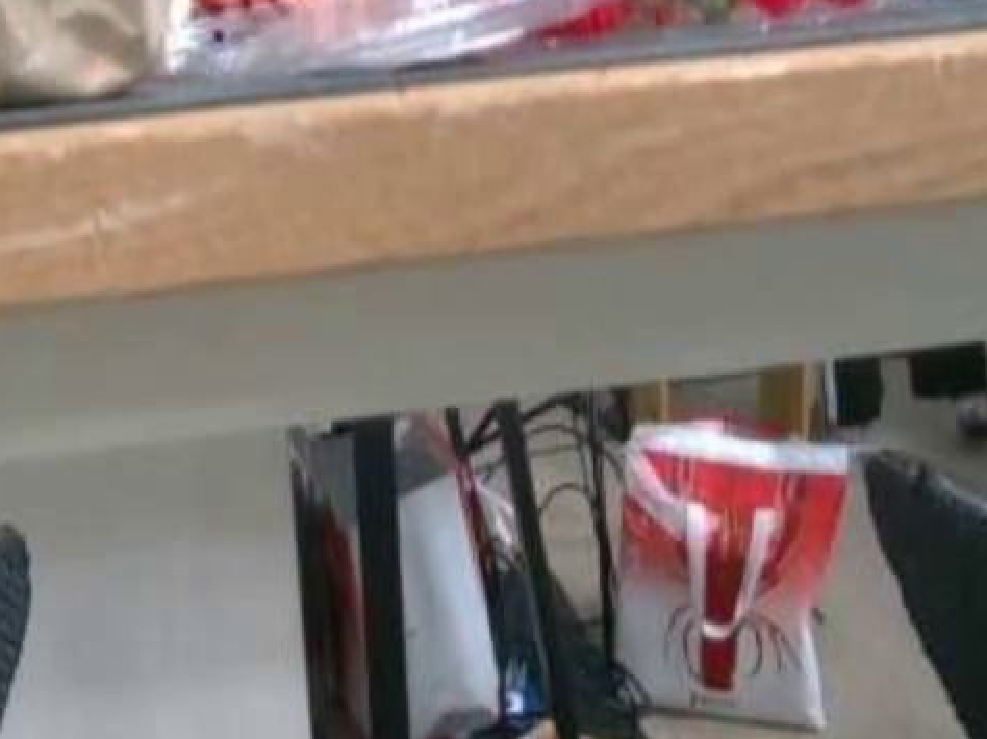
| the red-and-white lobster-print bag near x=727, y=511_width | 0.9 feet. |
